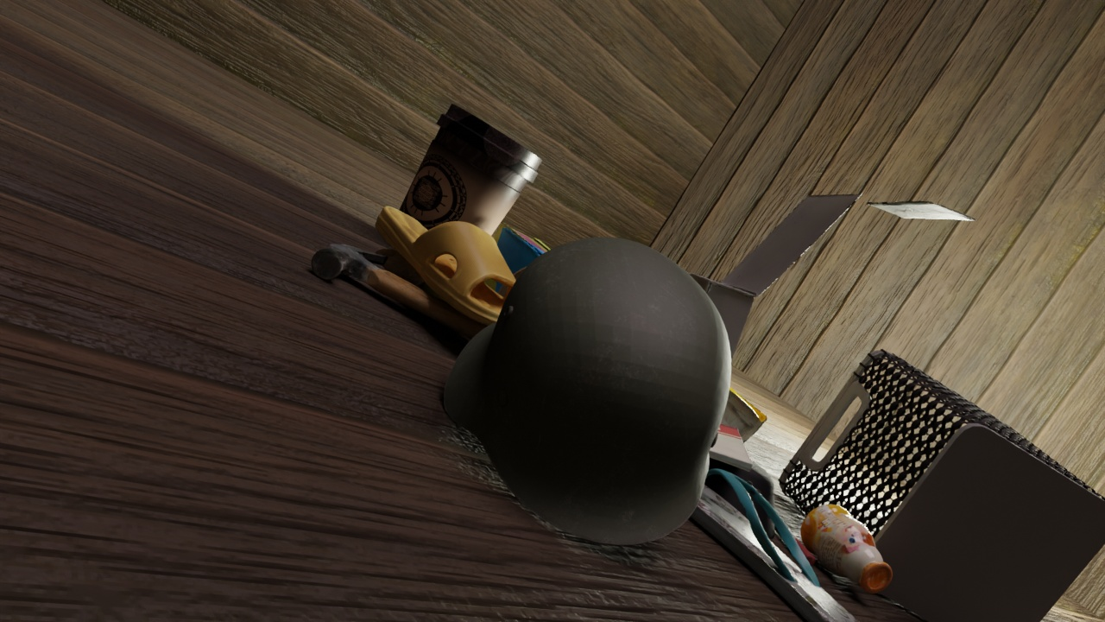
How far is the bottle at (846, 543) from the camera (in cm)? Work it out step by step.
Opposite edges: (806, 515), (890, 582)
True span across the view ≈ 11.6 cm
Span in the image = √((890 - 806)² + (582 - 515)²) = 107 px
Focal length ≈ 790 px
Distance = focal length × true span / span in the image = 790 × 11.6 / 107 = 85.6 cm
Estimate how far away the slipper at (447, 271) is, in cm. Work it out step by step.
Opposite edges: (381, 210), (506, 293)
True span across the view ≈ 16.7 cm
Span in the image = √((506 - 381)² + (293 - 210)²) = 150 px
Distance = focal length × true span / span in the image = 790 × 16.7 / 150 = 88.0 cm
